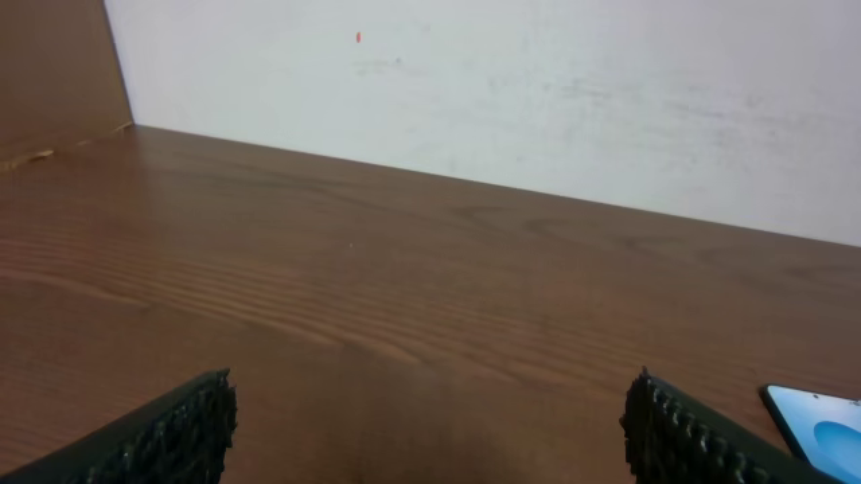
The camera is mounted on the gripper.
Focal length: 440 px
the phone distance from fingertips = 35.8 centimetres.
